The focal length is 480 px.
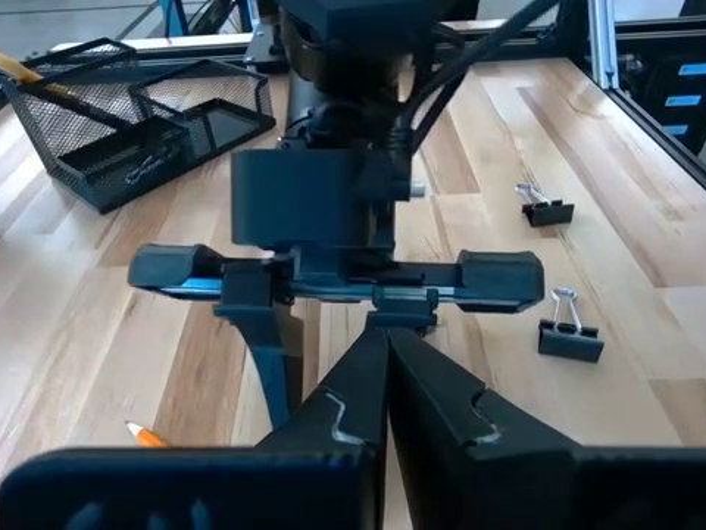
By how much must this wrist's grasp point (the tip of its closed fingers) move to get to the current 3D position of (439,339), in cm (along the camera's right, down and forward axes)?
(4.3, 2.5, 18.0)

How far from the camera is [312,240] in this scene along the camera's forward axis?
160 mm

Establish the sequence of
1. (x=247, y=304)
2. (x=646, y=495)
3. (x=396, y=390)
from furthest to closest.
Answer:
(x=247, y=304), (x=396, y=390), (x=646, y=495)

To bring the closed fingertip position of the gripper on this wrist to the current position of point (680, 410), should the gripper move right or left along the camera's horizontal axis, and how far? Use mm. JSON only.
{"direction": "right", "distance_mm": 161}

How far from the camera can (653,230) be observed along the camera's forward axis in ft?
1.168

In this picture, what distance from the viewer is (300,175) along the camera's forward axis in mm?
156

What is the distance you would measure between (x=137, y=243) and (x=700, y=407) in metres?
0.385

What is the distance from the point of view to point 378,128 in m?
0.196

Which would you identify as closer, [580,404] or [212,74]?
[580,404]

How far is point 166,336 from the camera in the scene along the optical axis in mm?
299

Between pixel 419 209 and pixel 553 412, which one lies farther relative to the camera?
pixel 419 209

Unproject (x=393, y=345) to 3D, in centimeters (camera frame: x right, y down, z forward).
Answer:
(0.8, 1.6, 9.3)

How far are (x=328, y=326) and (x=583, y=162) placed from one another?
0.291 meters

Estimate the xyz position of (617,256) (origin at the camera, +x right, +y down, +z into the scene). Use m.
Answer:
(0.187, -0.006, 0.337)

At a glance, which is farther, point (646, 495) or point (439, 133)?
point (439, 133)

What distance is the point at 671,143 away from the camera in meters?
0.450

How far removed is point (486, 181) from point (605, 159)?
0.387 ft

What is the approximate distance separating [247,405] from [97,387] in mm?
91

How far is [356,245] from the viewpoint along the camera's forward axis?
16.0 cm

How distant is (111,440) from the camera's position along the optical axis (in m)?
0.247

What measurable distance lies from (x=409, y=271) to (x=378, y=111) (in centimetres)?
6.9

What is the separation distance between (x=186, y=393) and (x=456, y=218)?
0.235 m

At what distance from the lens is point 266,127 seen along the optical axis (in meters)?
0.507

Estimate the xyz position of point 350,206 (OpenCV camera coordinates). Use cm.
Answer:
(-0.1, -1.9, 15.7)

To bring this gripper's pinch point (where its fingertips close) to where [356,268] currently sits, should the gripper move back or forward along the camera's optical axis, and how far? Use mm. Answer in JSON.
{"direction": "forward", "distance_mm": 99}

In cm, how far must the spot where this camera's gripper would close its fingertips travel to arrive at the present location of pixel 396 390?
2.2

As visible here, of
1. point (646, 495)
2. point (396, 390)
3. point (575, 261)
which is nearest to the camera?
point (646, 495)
